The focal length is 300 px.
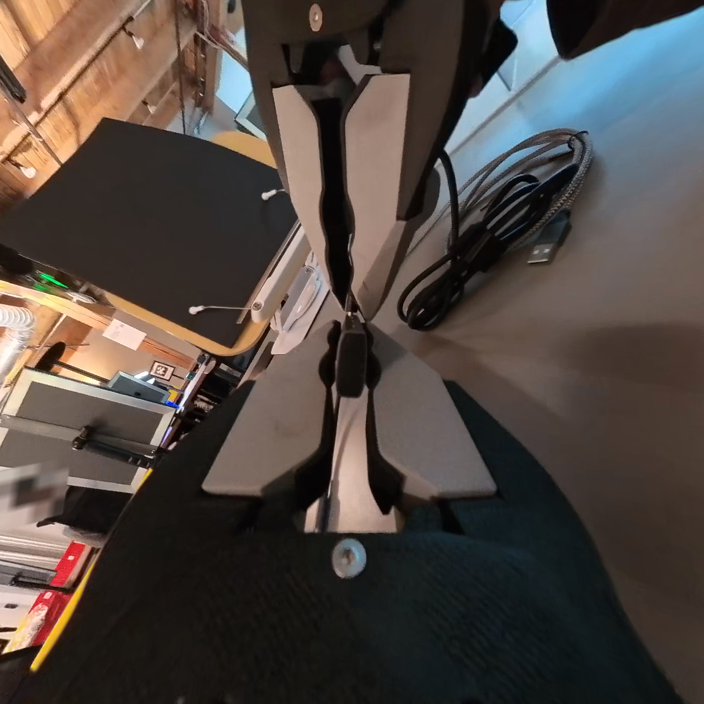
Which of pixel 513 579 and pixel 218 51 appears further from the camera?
pixel 218 51

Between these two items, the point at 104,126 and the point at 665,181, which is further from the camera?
the point at 104,126

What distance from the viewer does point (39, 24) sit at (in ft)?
9.293

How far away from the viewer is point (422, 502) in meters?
0.064

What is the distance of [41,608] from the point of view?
1.908 m

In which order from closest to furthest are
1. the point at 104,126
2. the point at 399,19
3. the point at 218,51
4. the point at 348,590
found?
the point at 348,590
the point at 399,19
the point at 104,126
the point at 218,51

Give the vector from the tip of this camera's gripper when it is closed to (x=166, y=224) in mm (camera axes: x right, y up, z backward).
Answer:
(-275, 174, -287)

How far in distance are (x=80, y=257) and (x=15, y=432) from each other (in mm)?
506

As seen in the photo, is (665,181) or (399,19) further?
(665,181)

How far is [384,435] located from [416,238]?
28.5 centimetres

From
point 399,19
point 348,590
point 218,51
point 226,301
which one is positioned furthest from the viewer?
point 218,51

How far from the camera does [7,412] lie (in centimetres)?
63.0

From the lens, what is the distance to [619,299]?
130mm

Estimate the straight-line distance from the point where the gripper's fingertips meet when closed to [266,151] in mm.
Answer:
467

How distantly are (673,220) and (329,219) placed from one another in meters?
0.150

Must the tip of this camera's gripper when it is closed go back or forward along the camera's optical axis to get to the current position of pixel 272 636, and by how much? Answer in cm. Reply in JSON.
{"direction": "back", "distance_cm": 11.1}

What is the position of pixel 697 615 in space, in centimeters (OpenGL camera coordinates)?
(9.0, -6.8, -7.7)

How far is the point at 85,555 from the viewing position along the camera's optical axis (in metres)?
2.088

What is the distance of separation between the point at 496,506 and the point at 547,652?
2.3 cm

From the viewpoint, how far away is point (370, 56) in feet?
0.296

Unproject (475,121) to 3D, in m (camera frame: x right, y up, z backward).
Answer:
(0.145, 0.272, -0.349)

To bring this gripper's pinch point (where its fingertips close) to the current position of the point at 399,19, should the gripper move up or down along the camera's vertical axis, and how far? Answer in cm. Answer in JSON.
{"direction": "up", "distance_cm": 7.5}

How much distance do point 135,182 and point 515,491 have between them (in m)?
0.631

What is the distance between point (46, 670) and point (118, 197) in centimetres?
60.3

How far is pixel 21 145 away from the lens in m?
3.343

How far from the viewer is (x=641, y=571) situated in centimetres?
8.7

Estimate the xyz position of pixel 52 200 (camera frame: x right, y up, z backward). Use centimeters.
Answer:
(-48.2, 24.3, -47.5)
